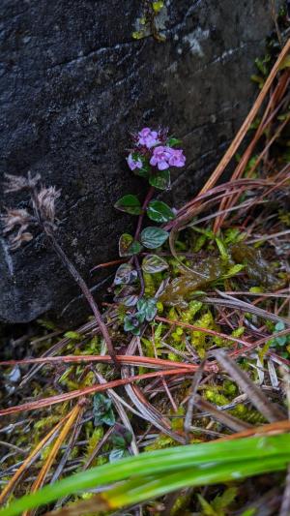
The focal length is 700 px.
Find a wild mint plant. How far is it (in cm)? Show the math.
Pixel: (151, 237)
Edges: (131, 332), (160, 129)
Span in the image = √((160 - 131)² + (332 - 129)²) = 205 px
True span ≈ 6.8 cm
Depth = focal length · true span / span in the image = 700 · 6.8 / 205 = 23.2 cm
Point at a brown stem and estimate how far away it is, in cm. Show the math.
Pixel: (73, 274)
Edges: (31, 191), (118, 365)
Span in the image = √((118 - 31)² + (365 - 191)²) = 195 px
True span ≈ 5.8 cm
Depth = focal length · true span / span in the image = 700 · 5.8 / 195 = 20.8 cm
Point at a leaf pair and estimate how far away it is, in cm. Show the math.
Pixel: (152, 208)
Edges: (117, 201), (173, 215)
Span in the image = √((173 - 117)² + (215 - 201)²) = 58 px
True span ≈ 1.9 cm
Depth = focal length · true span / span in the image = 700 · 1.9 / 58 = 22.9 cm
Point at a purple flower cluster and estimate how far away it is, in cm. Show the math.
Pixel: (155, 151)
Edges: (135, 147), (185, 158)
Span in the image = √((185 - 135)² + (158 - 147)²) = 51 px
True span ≈ 1.6 cm
Depth = focal length · true span / span in the image = 700 · 1.6 / 51 = 22.0 cm
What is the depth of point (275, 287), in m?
0.241
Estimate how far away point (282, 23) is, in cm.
26.8
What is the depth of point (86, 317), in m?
0.244
